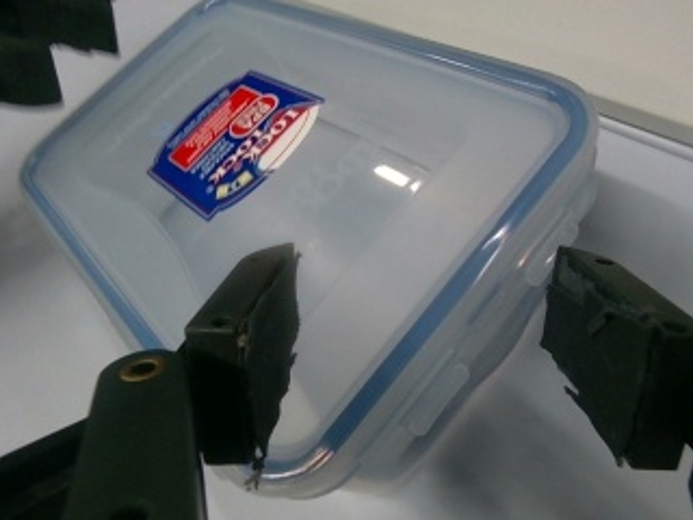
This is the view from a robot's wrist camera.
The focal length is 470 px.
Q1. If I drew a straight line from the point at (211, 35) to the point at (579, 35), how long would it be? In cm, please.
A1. 15.5

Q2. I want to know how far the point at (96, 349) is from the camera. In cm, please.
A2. 23.0

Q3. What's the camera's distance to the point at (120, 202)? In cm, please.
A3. 16.3

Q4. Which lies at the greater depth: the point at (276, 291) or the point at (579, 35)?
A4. point at (579, 35)

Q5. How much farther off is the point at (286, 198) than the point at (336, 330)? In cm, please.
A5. 2.3

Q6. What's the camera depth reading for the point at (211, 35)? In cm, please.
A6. 19.8

